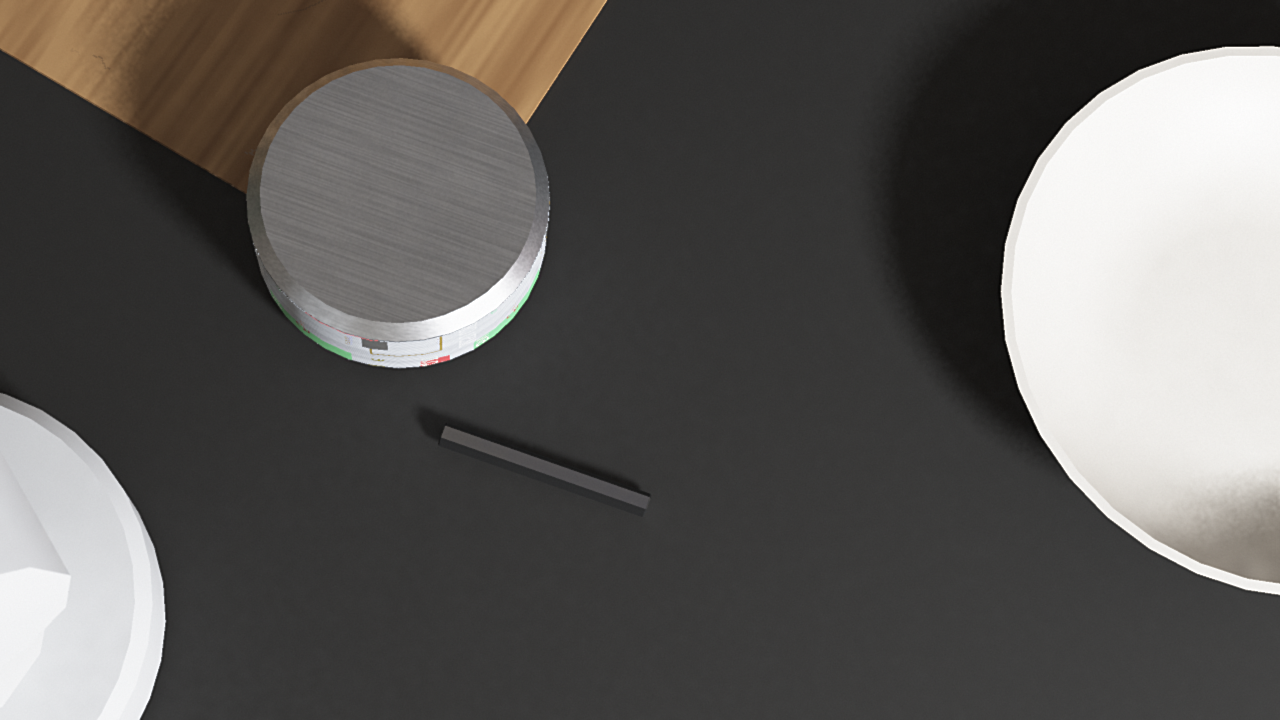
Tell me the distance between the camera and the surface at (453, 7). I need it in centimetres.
Approximately 66.0cm.

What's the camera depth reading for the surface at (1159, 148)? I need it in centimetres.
It's 65.4cm away.

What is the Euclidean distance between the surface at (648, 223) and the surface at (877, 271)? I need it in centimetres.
Approximately 7.0cm.

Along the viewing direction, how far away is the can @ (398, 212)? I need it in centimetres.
Its depth is about 60.3cm.

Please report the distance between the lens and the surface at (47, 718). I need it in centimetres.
55.8cm.

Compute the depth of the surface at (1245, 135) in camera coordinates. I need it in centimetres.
About 65.9cm from the camera.

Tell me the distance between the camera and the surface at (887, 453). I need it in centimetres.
It's about 63.4cm away.

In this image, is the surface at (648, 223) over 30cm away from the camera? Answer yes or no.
Yes

